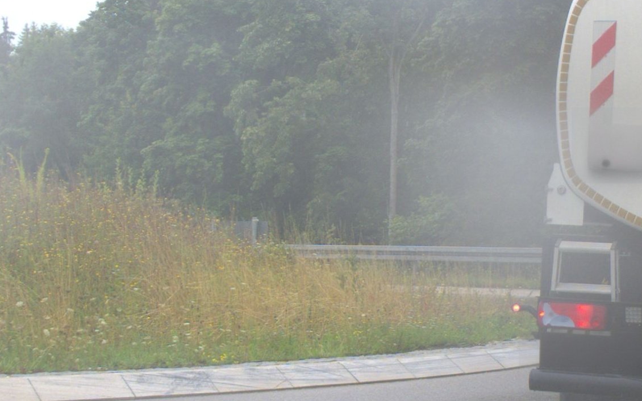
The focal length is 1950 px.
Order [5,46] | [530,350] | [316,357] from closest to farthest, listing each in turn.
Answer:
[530,350] → [5,46] → [316,357]

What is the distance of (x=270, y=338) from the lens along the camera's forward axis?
17.7 m

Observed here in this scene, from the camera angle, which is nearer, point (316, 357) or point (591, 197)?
point (591, 197)

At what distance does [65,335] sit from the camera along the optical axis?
15545mm

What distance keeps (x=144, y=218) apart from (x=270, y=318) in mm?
2391

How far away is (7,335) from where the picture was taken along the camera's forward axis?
50.9 ft

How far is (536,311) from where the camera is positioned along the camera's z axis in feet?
36.0

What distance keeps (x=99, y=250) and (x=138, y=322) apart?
659mm

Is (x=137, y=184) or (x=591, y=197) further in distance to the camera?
(x=137, y=184)

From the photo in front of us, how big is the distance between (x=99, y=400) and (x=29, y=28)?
301 cm

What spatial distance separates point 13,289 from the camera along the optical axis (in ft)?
50.9

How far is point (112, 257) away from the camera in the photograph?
1568cm

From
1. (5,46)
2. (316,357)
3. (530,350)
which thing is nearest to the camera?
(530,350)

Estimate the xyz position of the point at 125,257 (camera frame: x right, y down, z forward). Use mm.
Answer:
(-1576, 454, 15708)

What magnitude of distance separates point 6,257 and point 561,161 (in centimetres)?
596

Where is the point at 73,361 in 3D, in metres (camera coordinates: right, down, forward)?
(-1.98, 1.28, 15.55)

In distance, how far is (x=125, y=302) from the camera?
15.7 metres

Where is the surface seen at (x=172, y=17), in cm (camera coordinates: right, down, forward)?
(-119, -146, 1561)

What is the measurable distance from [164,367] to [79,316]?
80cm

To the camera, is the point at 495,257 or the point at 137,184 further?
the point at 137,184

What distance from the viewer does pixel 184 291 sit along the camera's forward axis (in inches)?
613

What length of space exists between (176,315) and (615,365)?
5601 mm

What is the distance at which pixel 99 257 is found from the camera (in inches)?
617
